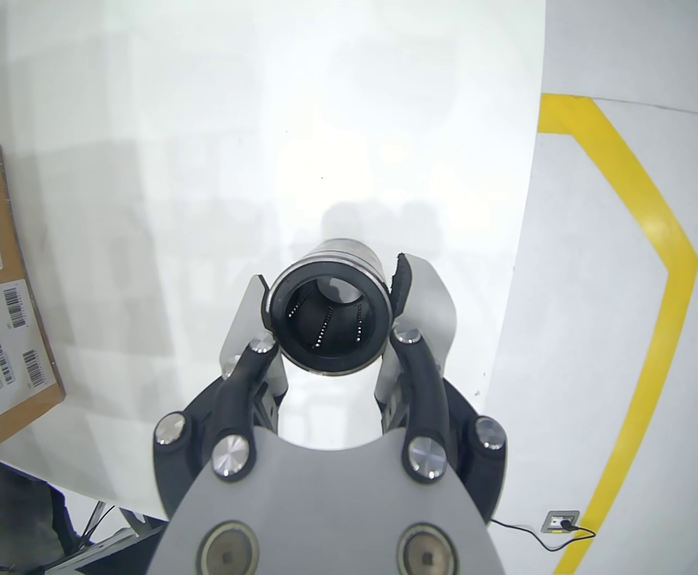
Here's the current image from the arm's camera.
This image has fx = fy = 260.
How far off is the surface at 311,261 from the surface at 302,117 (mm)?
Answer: about 98 mm
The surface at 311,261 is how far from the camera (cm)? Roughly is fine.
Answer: about 10 cm
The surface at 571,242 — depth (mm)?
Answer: about 693 mm
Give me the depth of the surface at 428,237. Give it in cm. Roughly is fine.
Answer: about 15 cm
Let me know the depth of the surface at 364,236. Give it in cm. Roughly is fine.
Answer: about 16 cm
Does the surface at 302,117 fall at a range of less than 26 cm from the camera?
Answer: yep
